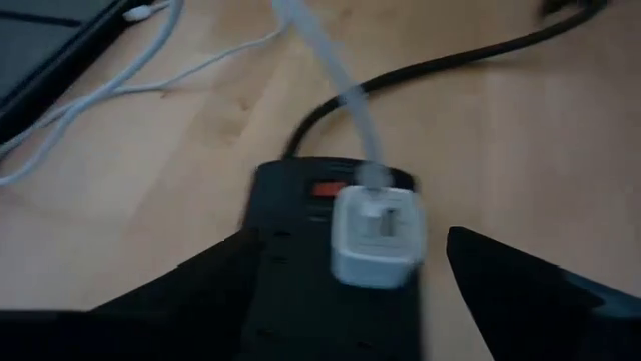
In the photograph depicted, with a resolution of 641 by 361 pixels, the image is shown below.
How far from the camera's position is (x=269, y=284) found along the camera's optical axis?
151 millimetres

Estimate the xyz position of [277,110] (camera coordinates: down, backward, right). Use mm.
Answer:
(-57, -251, -35)

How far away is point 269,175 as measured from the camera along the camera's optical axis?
187 mm

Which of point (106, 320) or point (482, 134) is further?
point (482, 134)

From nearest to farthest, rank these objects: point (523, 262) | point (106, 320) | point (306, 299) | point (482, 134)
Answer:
point (106, 320), point (523, 262), point (306, 299), point (482, 134)

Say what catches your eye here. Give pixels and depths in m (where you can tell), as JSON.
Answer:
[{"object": "thin white USB cable", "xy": [340, 70]}, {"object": "white charger block", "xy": [379, 236], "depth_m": 0.120}]

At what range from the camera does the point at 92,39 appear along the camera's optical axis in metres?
0.293

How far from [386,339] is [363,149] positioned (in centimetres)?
12.8

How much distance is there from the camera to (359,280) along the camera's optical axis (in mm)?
133

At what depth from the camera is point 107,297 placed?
0.597 feet

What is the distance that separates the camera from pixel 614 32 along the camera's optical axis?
28.2cm

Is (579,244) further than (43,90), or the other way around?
(43,90)

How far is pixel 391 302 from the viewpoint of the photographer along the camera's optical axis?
0.142m

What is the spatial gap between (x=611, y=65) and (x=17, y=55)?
19.92 inches

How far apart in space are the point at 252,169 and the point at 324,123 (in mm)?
63

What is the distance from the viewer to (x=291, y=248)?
0.160 meters

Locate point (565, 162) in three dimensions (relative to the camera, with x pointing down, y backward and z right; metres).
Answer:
(-0.014, -0.214, 0.162)

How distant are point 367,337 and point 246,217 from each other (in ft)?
0.278
